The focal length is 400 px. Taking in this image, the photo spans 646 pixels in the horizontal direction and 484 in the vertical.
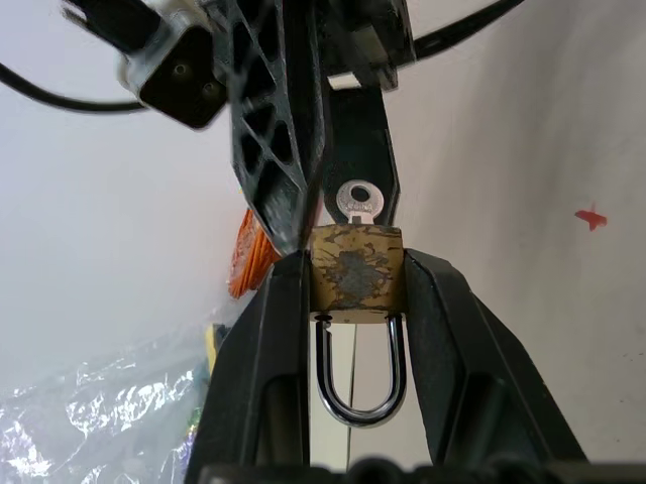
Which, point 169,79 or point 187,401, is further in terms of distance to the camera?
point 187,401

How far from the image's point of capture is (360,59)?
12.3 centimetres

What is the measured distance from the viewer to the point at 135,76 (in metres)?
0.150

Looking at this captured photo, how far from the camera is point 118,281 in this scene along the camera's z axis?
2.020 feet

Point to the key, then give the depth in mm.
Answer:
(355, 202), 116 mm

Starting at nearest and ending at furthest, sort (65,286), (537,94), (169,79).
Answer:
1. (169,79)
2. (537,94)
3. (65,286)

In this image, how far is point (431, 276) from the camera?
0.259 feet

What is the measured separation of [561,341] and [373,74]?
0.127 meters

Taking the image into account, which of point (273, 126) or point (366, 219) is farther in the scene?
point (366, 219)

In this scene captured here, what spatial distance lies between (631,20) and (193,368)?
1.684ft

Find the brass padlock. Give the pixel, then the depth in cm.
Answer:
(355, 279), 9.1 cm

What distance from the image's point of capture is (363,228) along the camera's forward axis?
3.77 inches

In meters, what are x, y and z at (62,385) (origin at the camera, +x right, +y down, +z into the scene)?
(-0.328, 0.178, 0.494)

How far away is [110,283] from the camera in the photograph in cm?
60.9

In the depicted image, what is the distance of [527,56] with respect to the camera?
23.0 centimetres

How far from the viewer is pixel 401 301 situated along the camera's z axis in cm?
9.2

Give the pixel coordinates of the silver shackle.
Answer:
[360, 378]

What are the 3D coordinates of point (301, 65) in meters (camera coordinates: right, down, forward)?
(-0.005, -0.043, 0.093)

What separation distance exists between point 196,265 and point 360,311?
627 mm

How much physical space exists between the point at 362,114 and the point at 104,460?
1.648 feet
